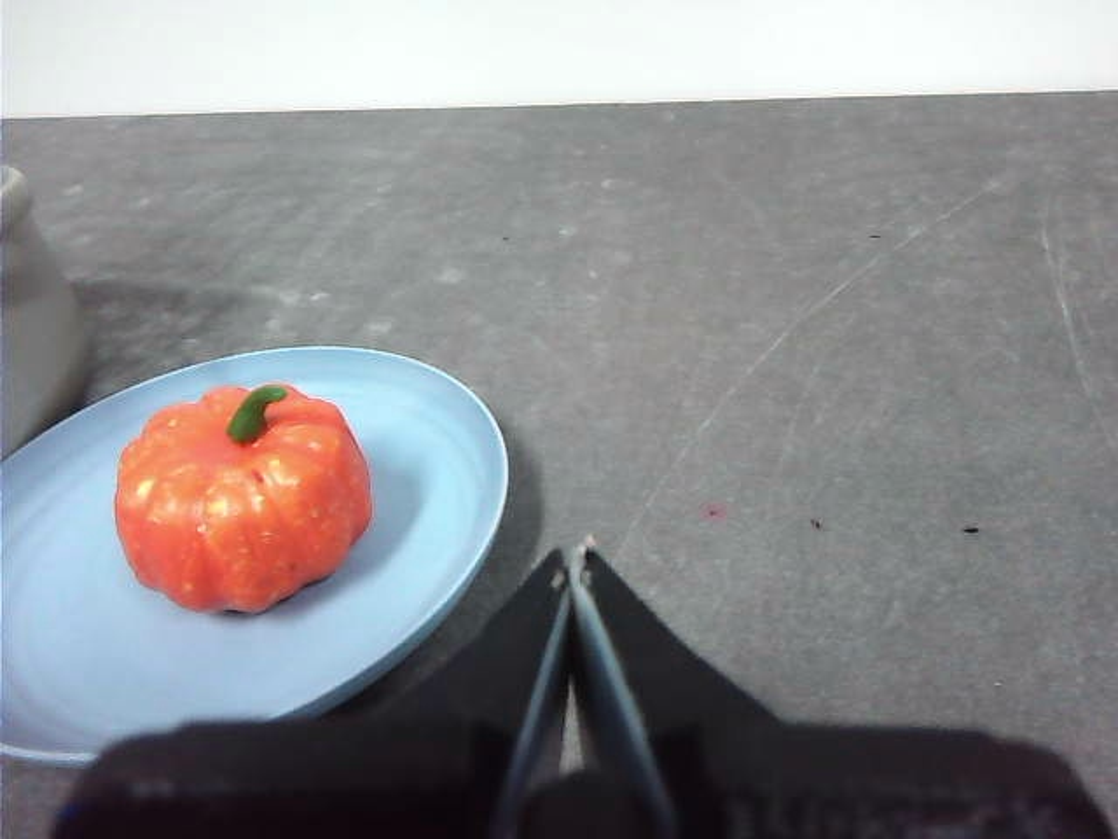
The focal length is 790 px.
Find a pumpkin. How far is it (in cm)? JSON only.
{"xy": [241, 497], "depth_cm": 23.7}
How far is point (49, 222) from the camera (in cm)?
57.0
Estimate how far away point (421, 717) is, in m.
0.077
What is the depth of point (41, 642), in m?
0.262
